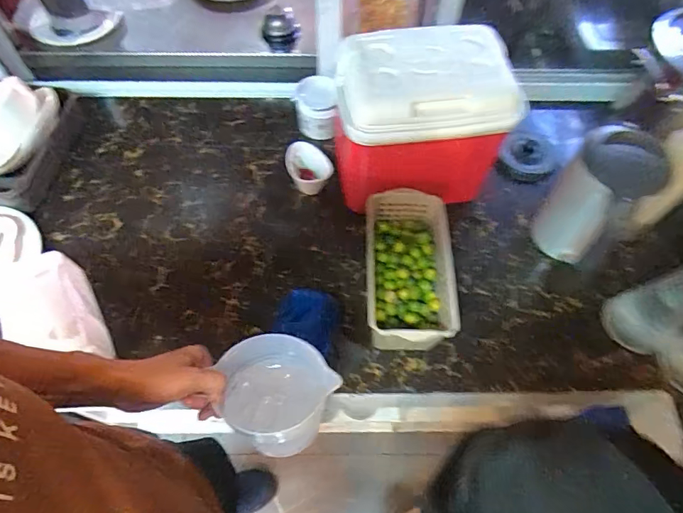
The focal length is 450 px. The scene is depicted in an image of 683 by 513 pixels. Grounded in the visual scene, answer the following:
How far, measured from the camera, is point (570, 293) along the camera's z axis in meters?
0.828

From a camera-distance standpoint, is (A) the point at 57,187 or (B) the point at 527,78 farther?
(B) the point at 527,78

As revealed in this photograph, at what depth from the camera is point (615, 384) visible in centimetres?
74.6

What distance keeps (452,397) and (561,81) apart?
0.810 metres

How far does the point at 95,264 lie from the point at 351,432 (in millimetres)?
905

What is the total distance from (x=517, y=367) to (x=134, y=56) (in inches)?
42.39

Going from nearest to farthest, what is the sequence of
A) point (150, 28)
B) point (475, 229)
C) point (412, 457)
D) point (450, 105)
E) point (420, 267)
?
point (450, 105)
point (420, 267)
point (475, 229)
point (150, 28)
point (412, 457)

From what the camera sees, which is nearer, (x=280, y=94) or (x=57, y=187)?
(x=57, y=187)

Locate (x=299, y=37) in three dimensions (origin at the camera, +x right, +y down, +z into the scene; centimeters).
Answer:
(-10.4, -54.0, 111.0)

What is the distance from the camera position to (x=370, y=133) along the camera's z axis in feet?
2.325

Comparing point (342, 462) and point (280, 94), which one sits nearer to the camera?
point (280, 94)

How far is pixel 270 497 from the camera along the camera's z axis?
1.342 meters

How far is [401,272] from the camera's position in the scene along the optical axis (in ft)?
2.567

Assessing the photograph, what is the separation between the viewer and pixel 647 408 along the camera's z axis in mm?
736

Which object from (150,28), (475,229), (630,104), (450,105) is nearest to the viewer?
(450,105)

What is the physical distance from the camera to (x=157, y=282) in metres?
0.846

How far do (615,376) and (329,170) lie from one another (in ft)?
2.064

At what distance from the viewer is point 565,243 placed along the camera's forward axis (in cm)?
85.7

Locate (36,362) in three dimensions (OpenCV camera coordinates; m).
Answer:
(-0.302, 0.104, 0.445)

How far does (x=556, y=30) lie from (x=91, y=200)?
4.808 ft

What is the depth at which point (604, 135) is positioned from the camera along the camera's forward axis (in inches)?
28.37

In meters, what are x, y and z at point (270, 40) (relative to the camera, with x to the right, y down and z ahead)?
(-0.176, -0.533, 1.110)

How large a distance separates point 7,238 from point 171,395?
54.9 cm
